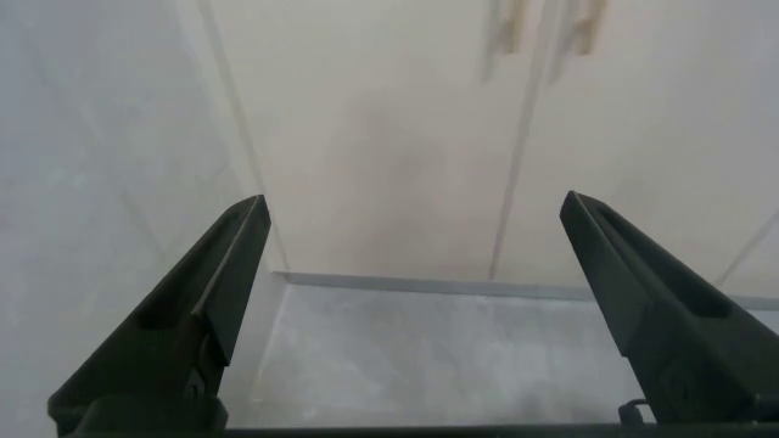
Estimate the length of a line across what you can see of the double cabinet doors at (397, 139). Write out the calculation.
Physical size: about 34.9 cm
Opposite edges: (251, 139), (514, 139)
Size in the image = 514 - 251 = 263 px
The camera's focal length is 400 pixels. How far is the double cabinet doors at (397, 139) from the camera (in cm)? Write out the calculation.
Depth = focal length * physical size / size in the image = 400 * 34.9 / 263 = 53.1 cm
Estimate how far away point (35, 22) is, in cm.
30.5
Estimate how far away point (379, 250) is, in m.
0.680
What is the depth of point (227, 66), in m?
0.479
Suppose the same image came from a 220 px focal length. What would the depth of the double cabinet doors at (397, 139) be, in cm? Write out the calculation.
Depth = focal length * physical size / size in the image = 220 * 34.9 / 263 = 29.2 cm
